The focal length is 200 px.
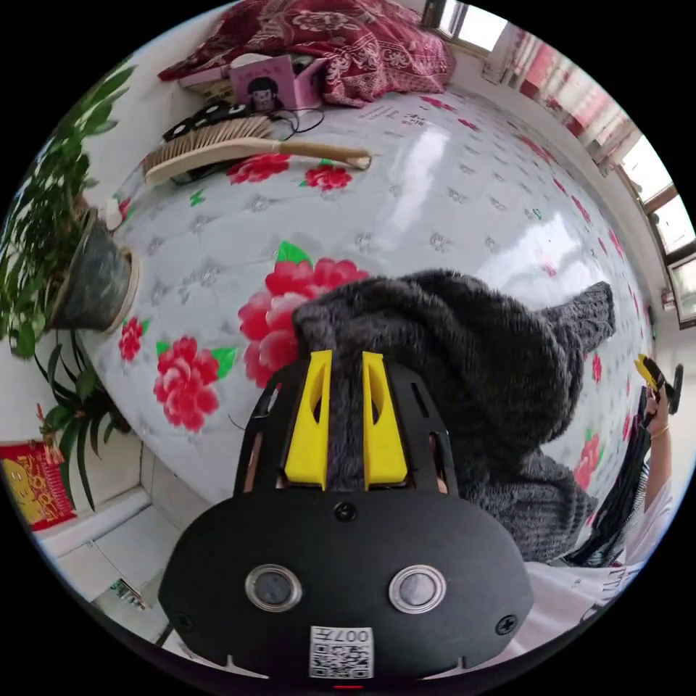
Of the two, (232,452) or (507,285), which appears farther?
(507,285)

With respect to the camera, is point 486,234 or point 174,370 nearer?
point 174,370

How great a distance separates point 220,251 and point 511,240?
576 mm

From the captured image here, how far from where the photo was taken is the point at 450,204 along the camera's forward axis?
0.314 metres

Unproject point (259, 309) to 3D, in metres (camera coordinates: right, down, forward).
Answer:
(-0.132, -0.062, 0.271)

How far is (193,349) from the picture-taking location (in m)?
0.261

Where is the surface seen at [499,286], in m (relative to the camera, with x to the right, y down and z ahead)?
(0.271, -0.122, 0.304)

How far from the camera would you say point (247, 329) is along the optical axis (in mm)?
268

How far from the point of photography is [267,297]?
27.3cm

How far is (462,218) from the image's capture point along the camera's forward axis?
0.312 meters

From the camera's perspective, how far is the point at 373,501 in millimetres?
48

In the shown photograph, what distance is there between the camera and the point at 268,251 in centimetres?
27.9

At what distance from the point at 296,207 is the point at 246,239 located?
0.333 ft

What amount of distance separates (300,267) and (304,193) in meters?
0.162

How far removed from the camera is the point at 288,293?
0.275m

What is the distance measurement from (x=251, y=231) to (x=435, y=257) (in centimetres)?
30.8

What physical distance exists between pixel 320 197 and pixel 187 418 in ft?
1.400

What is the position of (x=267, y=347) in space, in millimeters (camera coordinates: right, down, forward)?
(-117, -8, 267)

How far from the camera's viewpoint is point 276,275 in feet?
0.906

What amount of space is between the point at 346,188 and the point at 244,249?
0.212 m
